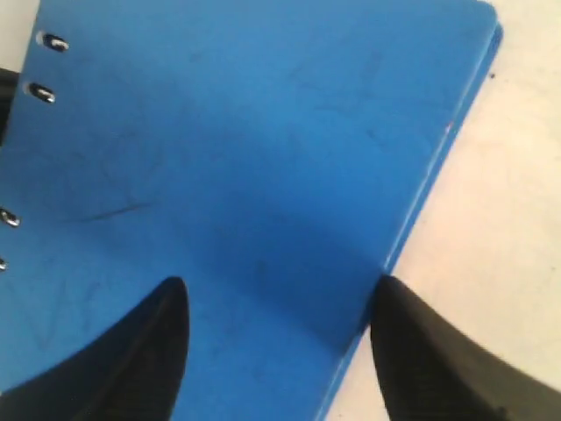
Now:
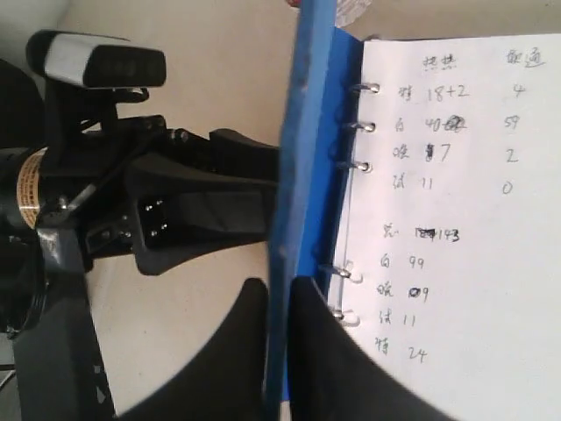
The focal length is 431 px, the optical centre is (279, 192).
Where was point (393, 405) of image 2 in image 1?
on the gripper
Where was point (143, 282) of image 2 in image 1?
out of view
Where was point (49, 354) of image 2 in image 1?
out of view
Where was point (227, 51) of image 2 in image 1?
out of view
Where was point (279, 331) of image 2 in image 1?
on the gripper
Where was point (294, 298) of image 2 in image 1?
on the gripper
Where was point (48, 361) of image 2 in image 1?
out of view
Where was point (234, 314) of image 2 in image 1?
on the gripper
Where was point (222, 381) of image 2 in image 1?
on the gripper
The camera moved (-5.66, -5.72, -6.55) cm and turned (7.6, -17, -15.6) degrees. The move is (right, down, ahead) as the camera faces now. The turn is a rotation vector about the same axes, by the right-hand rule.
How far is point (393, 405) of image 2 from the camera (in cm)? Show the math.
Same point in image 1: it moves with the camera, so can't triangulate
Depth by eye ≈ 6.1 cm
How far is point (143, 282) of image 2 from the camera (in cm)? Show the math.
Same point in image 1: out of view, so can't triangulate
Depth by eye ≈ 40.0 cm
